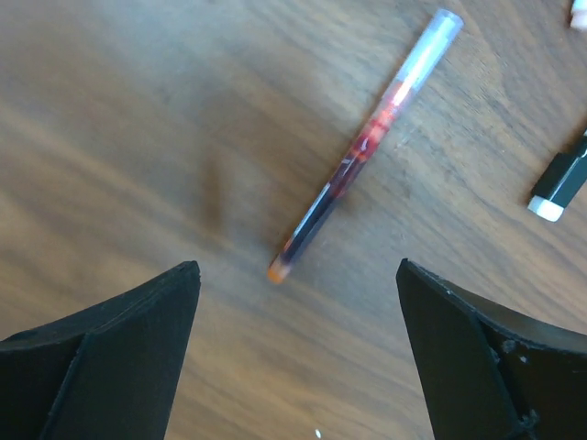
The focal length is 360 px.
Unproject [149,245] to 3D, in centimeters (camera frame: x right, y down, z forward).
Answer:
(-7.9, 1.0, 18.6)

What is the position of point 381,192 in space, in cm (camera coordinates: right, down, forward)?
(4.0, -1.6, 17.8)

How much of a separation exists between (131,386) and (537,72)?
0.196 m

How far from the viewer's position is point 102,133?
0.543ft

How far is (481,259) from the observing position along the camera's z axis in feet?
0.633

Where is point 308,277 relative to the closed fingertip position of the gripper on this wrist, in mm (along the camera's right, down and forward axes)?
(6, 10, 46)

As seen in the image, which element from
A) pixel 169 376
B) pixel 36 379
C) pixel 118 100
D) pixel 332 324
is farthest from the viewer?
pixel 332 324

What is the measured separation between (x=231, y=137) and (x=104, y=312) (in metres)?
0.101

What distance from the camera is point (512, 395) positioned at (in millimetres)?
70

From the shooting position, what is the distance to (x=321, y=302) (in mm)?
201

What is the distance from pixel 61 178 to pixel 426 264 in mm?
190

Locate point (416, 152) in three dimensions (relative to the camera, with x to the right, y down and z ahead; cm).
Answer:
(5.5, -3.5, 17.1)

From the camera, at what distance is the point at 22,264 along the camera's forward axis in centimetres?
18.9

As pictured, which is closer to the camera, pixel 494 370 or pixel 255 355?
pixel 494 370

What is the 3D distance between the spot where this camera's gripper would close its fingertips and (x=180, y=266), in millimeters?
46

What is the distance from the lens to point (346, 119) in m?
0.165

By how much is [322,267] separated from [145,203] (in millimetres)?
96

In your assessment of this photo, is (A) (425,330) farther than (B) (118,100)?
No

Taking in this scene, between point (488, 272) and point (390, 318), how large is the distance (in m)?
0.059

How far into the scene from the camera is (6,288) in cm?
19.4

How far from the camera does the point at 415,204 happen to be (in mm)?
181

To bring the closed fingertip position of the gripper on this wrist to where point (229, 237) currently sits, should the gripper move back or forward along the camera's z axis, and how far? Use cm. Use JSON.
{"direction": "forward", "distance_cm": 3.6}

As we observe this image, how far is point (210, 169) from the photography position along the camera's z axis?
0.566ft

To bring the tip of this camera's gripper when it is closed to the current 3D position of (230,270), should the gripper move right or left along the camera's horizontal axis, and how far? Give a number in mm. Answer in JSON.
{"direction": "left", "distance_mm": 36}

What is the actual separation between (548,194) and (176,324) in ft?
0.569

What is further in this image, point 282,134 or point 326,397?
point 326,397

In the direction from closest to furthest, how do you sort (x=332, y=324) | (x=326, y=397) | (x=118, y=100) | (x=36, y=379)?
1. (x=36, y=379)
2. (x=118, y=100)
3. (x=332, y=324)
4. (x=326, y=397)
